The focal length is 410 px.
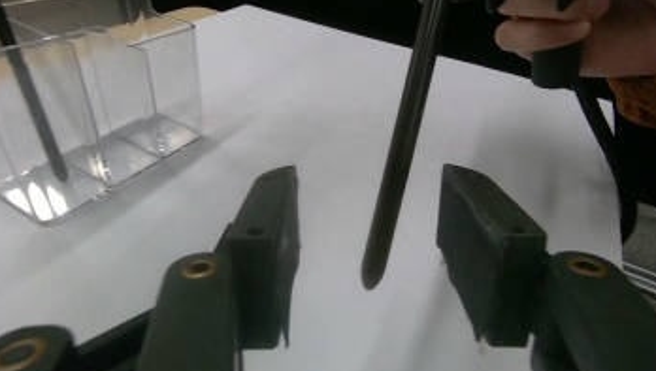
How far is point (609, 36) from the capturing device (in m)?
0.210

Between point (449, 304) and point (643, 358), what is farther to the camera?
point (449, 304)

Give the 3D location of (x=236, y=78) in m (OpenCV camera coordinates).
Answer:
(-0.090, -0.106, 0.400)

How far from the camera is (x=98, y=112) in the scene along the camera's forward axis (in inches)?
8.95

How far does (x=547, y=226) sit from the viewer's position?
0.273 m

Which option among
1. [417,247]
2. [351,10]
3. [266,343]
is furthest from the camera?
[351,10]

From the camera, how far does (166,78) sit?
259 mm

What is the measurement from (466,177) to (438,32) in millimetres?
45

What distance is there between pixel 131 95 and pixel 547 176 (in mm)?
304

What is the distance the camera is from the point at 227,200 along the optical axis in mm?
262

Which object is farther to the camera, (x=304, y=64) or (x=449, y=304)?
(x=304, y=64)

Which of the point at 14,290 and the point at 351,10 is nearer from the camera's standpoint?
the point at 14,290

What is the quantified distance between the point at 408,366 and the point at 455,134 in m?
0.224

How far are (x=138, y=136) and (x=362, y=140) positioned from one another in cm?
16.7

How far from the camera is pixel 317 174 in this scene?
0.962 ft

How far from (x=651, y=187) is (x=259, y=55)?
4.309ft

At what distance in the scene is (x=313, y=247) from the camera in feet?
0.783

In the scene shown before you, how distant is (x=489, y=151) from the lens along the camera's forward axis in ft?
1.115

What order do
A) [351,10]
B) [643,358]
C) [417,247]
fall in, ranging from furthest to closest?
[351,10] > [417,247] > [643,358]

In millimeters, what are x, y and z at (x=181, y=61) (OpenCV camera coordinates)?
(-95, -81, 265)

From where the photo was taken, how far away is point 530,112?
40.6 centimetres

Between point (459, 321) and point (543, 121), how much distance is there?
0.267 metres

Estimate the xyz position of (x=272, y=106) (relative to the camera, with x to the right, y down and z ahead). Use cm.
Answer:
(-4.9, -7.1, 36.5)
